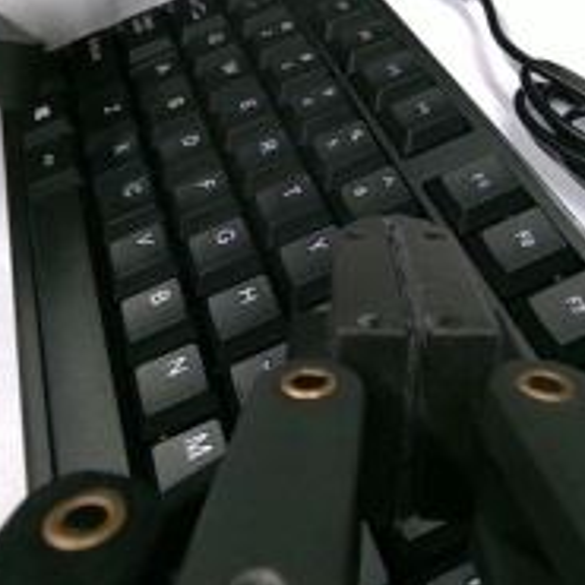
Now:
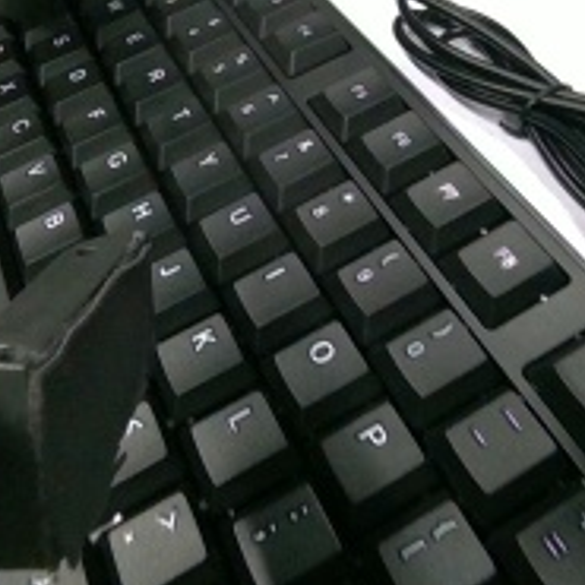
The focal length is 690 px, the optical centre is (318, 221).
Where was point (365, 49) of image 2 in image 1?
[486, 131]
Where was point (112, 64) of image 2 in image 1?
[224, 131]
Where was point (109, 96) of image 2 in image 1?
[219, 165]
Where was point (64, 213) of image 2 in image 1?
[170, 290]
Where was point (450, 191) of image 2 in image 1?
[579, 304]
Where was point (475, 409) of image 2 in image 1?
out of view
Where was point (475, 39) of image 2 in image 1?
out of view
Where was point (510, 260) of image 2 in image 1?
out of view
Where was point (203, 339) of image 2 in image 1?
hidden
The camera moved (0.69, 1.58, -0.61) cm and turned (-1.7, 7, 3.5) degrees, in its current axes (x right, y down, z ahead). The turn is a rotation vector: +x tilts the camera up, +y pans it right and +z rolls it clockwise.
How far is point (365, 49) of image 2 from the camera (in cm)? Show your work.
In image 1: (486, 131)
Lens distortion: small
With the camera's turn undone = (486, 131) rotated by (1.7, -7, -3.5) degrees = (393, 105)
Parallax in y = 105 - 49 = 56 px
Pixels from centre = 105 - 221 = -116 px
Depth = (focal length * move down - pixels from centre * move ahead) / parallax = (690 * 1.58 - (-116) * (-0.61)) / 56 = (1090.2 - 70.76) / 56 = 1019.44 / 56 = 18.2 cm
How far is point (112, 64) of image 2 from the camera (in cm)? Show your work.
In image 1: (224, 131)
Lens distortion: small
With the camera's turn undone = (224, 131) rotated by (1.7, -7, -3.5) degrees = (129, 116)
Parallax in y = 116 - 64 = 52 px
Pixels from centre = 116 - 221 = -105 px
Depth = (focal length * move down - pixels from centre * move ahead) / parallax = (690 * 1.58 - (-105) * (-0.61)) / 52 = (1090.2 - 64.05) / 52 = 1026.15 / 52 = 19.7 cm
